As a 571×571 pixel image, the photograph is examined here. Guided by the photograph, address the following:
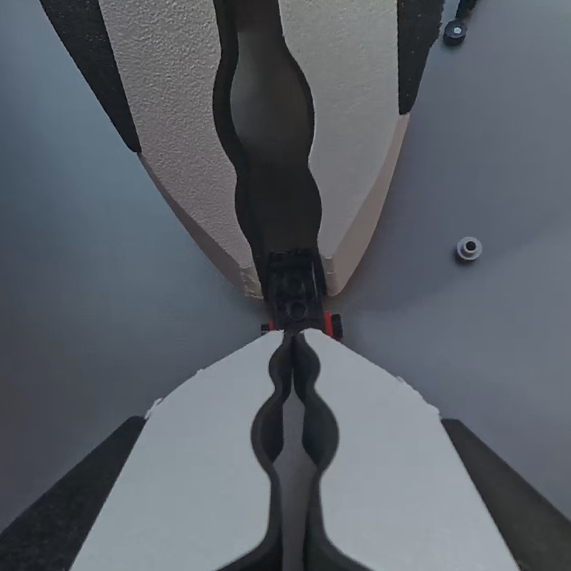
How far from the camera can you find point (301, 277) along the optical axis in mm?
155

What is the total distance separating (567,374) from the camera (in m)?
0.151

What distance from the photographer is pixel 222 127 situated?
13.9 centimetres

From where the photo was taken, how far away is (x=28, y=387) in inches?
6.67

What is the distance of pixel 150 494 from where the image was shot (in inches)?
2.91

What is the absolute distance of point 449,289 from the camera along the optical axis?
0.542ft

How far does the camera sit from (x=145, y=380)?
166 mm
